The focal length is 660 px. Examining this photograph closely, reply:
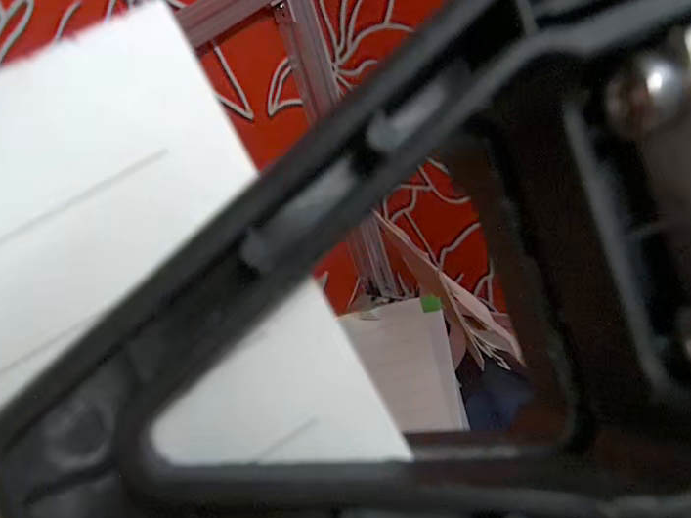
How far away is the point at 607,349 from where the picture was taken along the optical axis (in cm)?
6.7

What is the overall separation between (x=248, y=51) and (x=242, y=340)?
722 mm

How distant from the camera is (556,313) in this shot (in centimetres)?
7.6

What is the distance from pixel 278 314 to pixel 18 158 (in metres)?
0.03

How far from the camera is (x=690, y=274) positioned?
0.203 ft

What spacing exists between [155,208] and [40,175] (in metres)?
0.01

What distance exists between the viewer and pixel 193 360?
0.199ft

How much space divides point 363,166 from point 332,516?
31 millimetres

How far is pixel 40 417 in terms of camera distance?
0.06 m

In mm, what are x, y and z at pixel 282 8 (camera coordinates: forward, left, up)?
(764, 70, 262)

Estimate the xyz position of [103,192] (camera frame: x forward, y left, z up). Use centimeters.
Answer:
(6.6, 2.4, 0.6)

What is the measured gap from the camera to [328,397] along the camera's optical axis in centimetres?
6.7

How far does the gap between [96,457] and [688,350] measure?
0.06 metres

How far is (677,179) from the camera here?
0.06 m

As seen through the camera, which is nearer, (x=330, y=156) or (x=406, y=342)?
(x=330, y=156)

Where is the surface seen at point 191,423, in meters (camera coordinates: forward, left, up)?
(0.064, 0.015, -0.015)

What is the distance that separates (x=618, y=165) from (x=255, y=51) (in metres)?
0.73

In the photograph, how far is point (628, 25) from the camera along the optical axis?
0.183ft

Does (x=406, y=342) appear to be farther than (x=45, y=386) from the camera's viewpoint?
Yes

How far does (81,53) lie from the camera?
65mm

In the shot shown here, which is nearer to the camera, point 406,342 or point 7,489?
point 7,489
